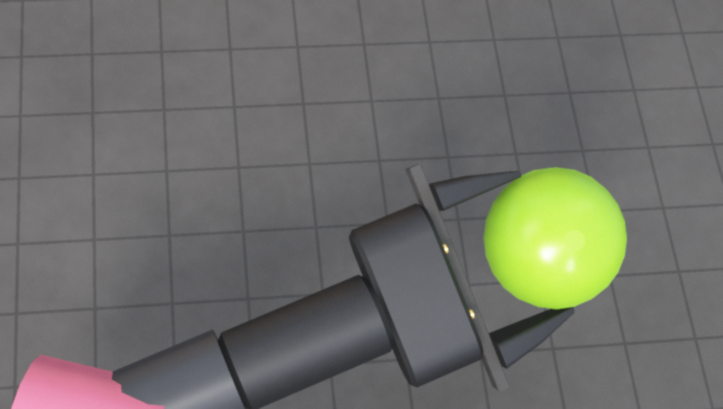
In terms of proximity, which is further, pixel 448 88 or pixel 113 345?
pixel 448 88

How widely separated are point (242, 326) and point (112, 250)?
0.18m

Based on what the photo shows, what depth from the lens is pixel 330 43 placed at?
0.81 m

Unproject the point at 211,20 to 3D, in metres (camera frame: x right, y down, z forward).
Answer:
(-0.100, -0.122, 0.808)

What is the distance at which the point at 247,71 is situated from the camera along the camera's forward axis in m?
0.79

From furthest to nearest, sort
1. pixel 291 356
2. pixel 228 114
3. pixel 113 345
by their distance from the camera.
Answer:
pixel 228 114
pixel 113 345
pixel 291 356

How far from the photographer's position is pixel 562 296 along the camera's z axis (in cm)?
57.5

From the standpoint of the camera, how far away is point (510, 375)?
28.05 inches

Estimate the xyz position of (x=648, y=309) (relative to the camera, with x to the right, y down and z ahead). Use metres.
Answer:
(0.174, 0.064, 0.741)

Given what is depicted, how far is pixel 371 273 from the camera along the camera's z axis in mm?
574

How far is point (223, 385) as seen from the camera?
556mm

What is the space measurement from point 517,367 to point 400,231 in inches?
7.01

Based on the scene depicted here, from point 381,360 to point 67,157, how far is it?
0.758ft

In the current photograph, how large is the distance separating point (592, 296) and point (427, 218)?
8.7 centimetres

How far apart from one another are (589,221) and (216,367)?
18.5 cm

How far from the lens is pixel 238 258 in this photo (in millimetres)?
730

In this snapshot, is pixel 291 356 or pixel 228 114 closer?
pixel 291 356

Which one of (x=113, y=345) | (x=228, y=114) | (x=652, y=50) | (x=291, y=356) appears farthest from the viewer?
(x=652, y=50)

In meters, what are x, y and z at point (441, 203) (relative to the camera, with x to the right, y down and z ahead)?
(0.038, -0.001, 0.575)

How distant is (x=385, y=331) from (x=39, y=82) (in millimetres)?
326

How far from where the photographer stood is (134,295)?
713mm

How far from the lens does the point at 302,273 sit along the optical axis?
2.394 ft
